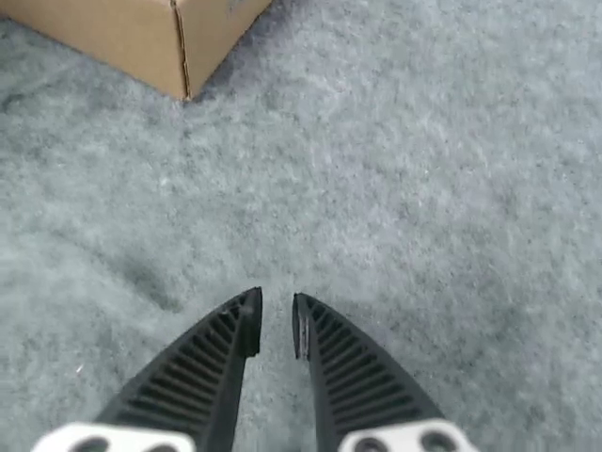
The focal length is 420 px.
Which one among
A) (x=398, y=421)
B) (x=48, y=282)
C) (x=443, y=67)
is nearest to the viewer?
(x=398, y=421)

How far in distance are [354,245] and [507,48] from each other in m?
0.167

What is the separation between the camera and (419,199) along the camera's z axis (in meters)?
0.204

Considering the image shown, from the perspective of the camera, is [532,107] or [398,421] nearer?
[398,421]

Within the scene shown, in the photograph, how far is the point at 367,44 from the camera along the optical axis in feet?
0.783

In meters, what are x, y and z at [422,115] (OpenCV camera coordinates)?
(0.060, -0.059, 0.225)

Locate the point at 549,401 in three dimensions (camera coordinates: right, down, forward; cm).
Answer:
(9.9, 7.2, 17.5)

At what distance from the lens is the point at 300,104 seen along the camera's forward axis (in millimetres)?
215

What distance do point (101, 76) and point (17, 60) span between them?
3.8 cm

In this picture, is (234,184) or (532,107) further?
(532,107)

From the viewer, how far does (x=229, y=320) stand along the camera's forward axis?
0.115 metres

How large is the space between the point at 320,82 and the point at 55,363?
172 mm

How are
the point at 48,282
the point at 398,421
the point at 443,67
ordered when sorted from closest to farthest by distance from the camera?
the point at 398,421 < the point at 48,282 < the point at 443,67

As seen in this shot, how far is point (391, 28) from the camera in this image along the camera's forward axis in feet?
0.809

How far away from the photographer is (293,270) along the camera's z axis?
0.180 meters

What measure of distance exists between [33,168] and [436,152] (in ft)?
0.608

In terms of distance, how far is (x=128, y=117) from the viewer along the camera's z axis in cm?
19.5

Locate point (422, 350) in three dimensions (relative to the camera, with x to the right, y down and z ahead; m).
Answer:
(0.046, 0.051, 0.174)

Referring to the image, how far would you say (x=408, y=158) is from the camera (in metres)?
0.213

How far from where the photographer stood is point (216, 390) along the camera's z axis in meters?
0.093

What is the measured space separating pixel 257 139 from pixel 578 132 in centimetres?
18.2

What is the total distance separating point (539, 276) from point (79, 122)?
0.222 m

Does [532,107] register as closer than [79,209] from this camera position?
No
